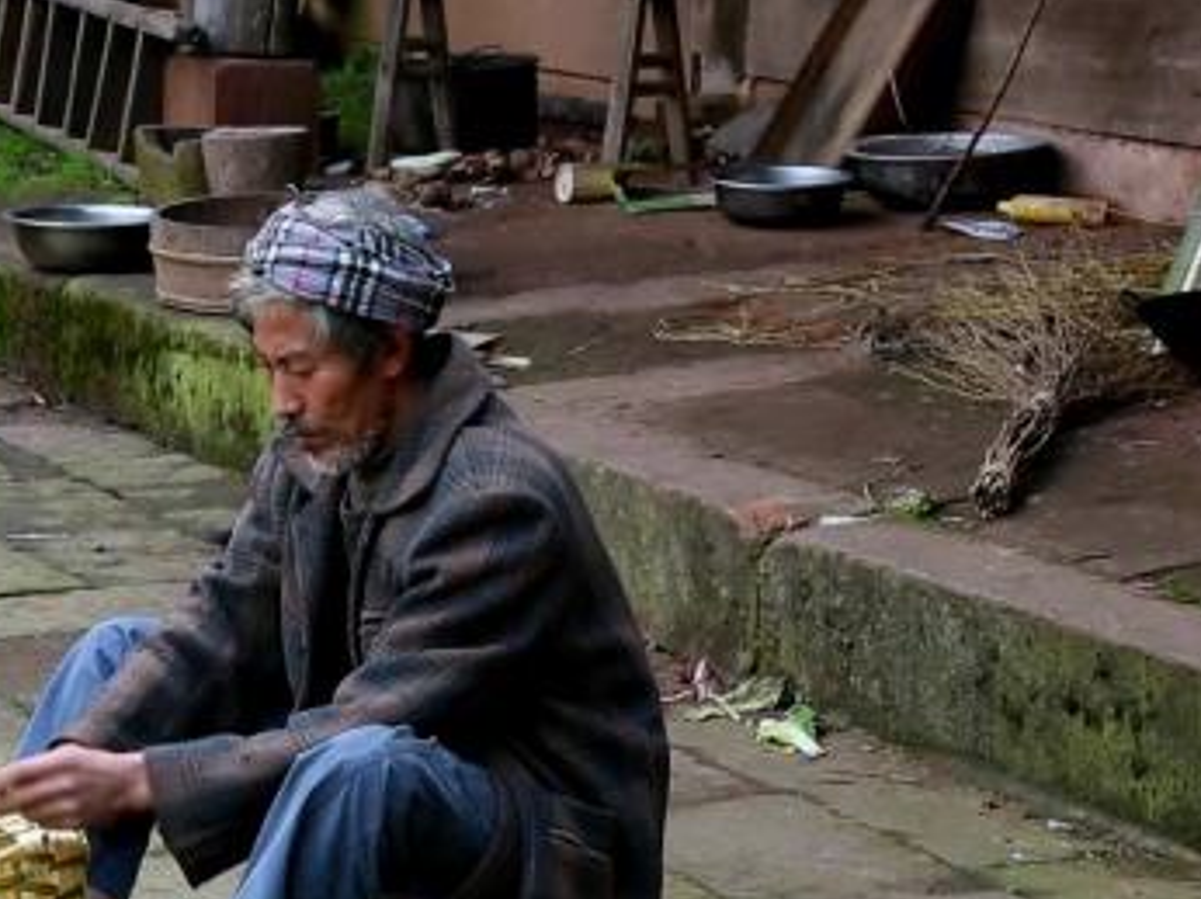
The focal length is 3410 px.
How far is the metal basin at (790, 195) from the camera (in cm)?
973.4
